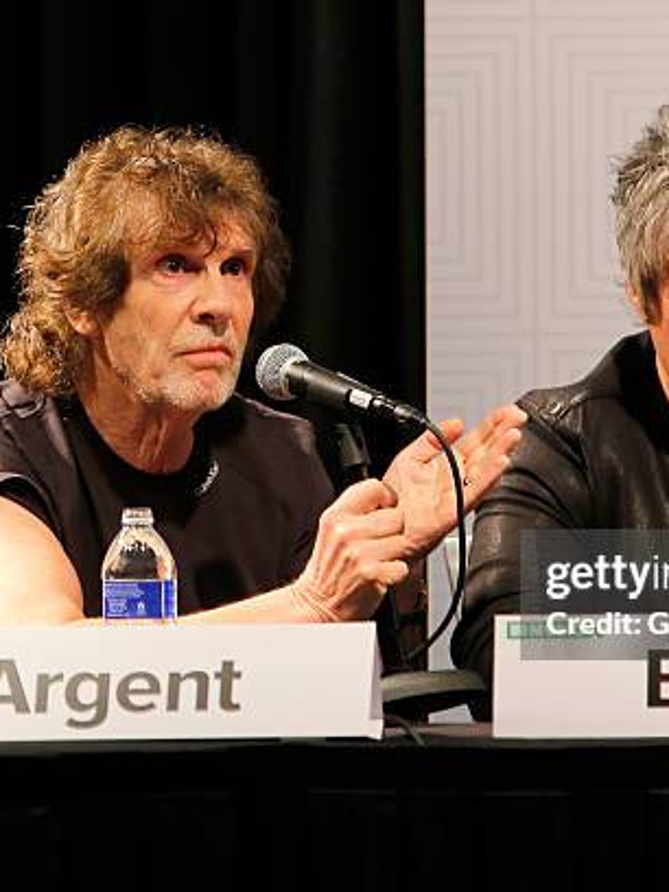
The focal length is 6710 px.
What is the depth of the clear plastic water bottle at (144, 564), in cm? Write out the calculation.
Edges: (139, 507), (139, 620)
Actual size across the line of sight ≈ 10.0 cm
Size in pixels = 620 - 507 = 113 px
Depth = focal length * actual size / size in pixels = 6710 * 10.0 / 113 = 593.8 cm
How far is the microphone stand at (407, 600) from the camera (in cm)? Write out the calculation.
Edges: (355, 411), (422, 721)
Actual size across the line of sight ≈ 27.4 cm
Size in pixels = sqrt((422 - 355)^2 + (721 - 411)^2) = 317 px
Depth = focal length * actual size / size in pixels = 6710 * 27.4 / 317 = 580.0 cm
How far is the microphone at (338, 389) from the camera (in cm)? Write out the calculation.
Edges: (255, 381), (423, 414)
Actual size across the line of sight ≈ 14.8 cm
Size in pixels = sqrt((423 - 255)^2 + (414 - 381)^2) = 171 px
Depth = focal length * actual size / size in pixels = 6710 * 14.8 / 171 = 580.7 cm
